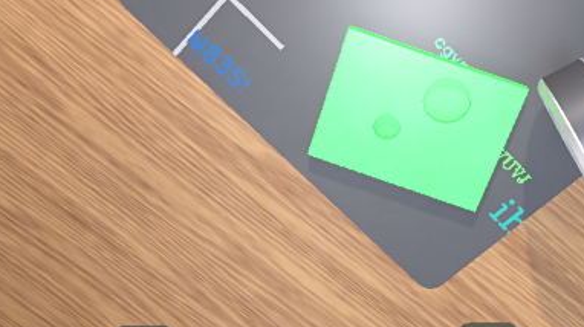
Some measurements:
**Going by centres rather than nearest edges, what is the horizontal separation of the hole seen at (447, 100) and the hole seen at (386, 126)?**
1.8 in

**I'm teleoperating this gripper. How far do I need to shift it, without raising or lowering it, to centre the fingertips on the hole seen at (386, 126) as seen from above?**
1.5 in

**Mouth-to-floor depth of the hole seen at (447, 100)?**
0.2 in

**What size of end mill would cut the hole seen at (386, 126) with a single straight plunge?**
0.7 in

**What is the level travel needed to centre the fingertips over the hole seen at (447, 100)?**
1.8 in

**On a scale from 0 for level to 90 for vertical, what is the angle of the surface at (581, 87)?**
57 degrees

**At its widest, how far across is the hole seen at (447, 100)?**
1.3 in

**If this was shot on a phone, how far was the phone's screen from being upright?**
66 degrees

